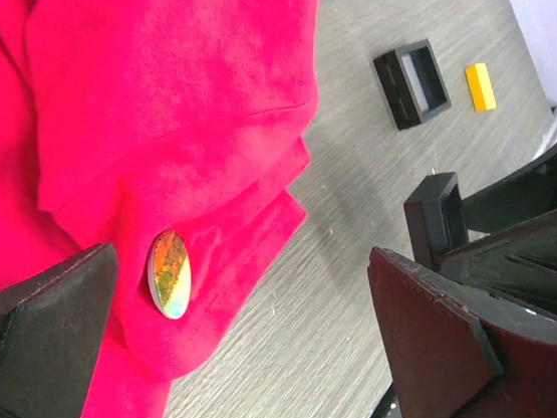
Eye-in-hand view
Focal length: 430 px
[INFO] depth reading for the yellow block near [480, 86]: 49.3 centimeters
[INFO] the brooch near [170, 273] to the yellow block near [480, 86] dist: 43.3 centimeters
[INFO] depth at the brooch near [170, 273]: 20.3 centimeters
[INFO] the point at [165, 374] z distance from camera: 20.6 centimeters
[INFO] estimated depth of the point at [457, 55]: 49.4 centimeters
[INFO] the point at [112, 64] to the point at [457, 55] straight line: 45.1 centimeters
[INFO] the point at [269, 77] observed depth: 17.9 centimeters
